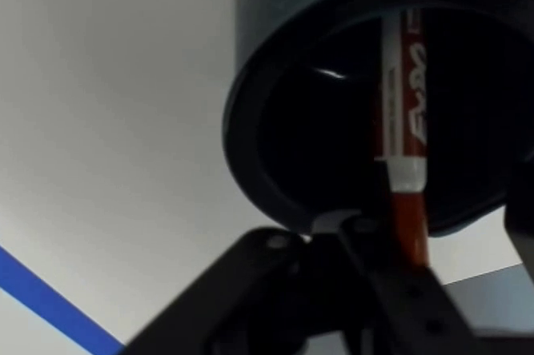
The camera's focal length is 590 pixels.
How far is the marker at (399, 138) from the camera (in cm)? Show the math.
Physical span ≈ 1.4 cm
Edges: (379, 138), (426, 138)
Span in pixels = 426 - 379 = 47 px
Depth = focal length * physical span / span in pixels = 590 * 1.4 / 47 = 17.6 cm
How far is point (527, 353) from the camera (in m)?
0.092
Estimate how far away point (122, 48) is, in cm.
23.4
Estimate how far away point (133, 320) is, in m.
0.371
